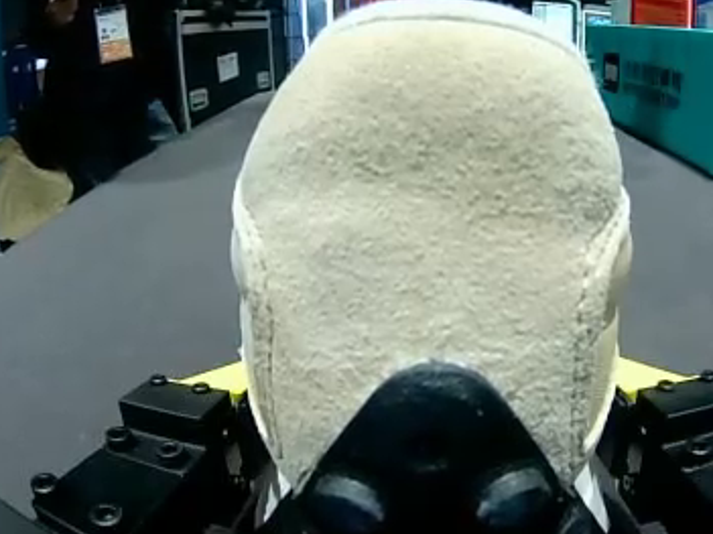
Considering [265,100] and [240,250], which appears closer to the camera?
[240,250]

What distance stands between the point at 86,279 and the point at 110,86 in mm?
1033

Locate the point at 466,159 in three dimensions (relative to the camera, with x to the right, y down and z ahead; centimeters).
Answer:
(1.6, -1.6, 6.1)

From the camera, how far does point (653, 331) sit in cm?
15.3

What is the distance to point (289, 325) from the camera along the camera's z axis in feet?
0.23

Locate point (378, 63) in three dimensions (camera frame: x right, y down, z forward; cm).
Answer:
(0.3, -3.2, 6.2)

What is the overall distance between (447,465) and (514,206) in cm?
4.0

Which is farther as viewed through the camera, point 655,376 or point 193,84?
point 193,84

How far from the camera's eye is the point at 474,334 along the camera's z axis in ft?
0.20

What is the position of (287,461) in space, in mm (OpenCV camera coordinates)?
(-14, 37, 76)

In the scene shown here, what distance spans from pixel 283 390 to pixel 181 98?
6.897ft

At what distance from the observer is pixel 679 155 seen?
0.34 meters

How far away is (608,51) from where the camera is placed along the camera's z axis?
1.539 feet

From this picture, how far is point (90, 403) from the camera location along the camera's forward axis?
0.15 meters

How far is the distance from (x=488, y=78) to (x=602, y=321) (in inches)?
1.72

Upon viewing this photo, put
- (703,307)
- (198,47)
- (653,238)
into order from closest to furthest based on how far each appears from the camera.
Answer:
1. (703,307)
2. (653,238)
3. (198,47)

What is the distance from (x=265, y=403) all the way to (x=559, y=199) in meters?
0.06

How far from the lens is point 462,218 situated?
61mm

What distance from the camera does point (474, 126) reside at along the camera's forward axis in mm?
60

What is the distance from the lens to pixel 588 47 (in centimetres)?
53.1

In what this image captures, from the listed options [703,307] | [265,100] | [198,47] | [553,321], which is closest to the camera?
[553,321]

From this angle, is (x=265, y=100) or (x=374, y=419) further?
(x=265, y=100)
